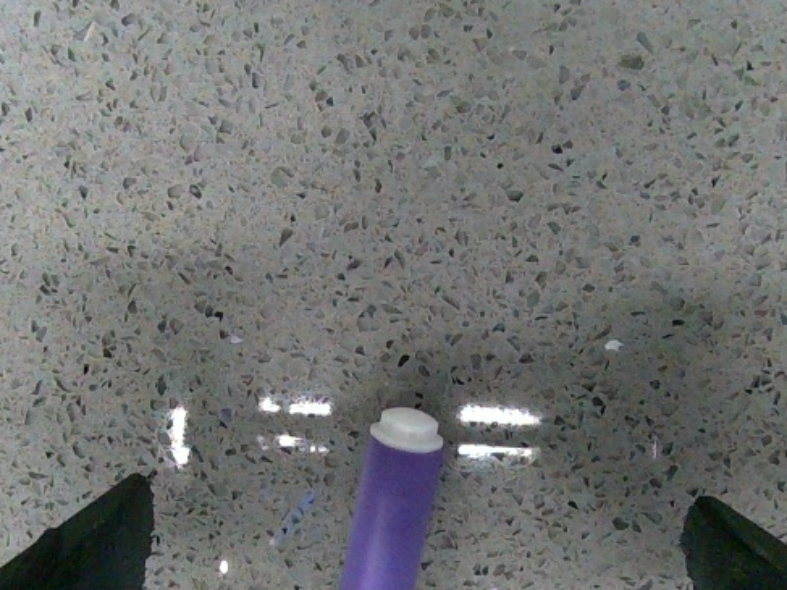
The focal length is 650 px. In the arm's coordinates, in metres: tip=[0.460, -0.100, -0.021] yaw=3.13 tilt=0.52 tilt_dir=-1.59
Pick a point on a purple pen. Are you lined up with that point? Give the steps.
Purple pen: at (382, 579)
Going straight down, the gripper lands at: (400, 473)
Offset right in the picture ~ -0.003 m
Offset up in the picture ~ -0.021 m
Picture right, in the arm's axes = (cos(yaw), sin(yaw)) = (cos(3.13), sin(3.13)) = (-1.000, 0.012)
Picture up, in the arm's axes = (-sin(yaw), cos(yaw)) = (-0.012, -1.000)
Move = offset right * picture right + offset up * picture up = -0.003 * (-1.000, 0.012) + (-0.021) * (-0.012, -1.000) = (0.003, 0.021) m
Target = tip + move = (0.460, -0.100) + (0.003, 0.021) = (0.463, -0.079) m
Length of the move = sqrt(0.003**2 + 0.021**2) = 0.021 m
Lined up (within 0.02 m)? 0.021 >= 0.02, so no
